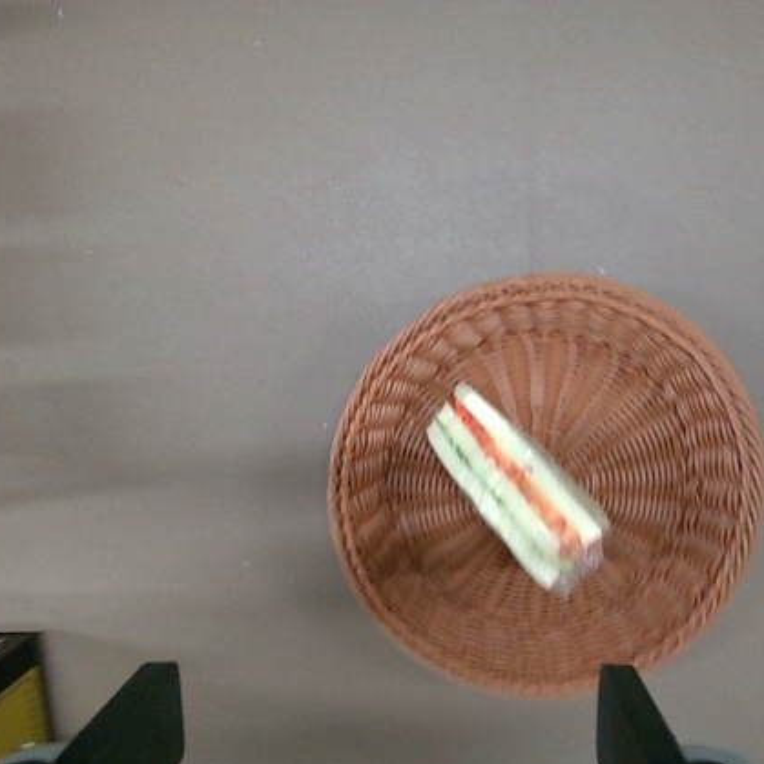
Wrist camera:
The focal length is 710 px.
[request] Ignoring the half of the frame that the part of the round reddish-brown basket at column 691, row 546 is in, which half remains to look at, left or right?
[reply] left
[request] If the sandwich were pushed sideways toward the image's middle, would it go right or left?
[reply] left
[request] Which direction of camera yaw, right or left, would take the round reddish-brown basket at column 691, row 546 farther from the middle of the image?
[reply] left
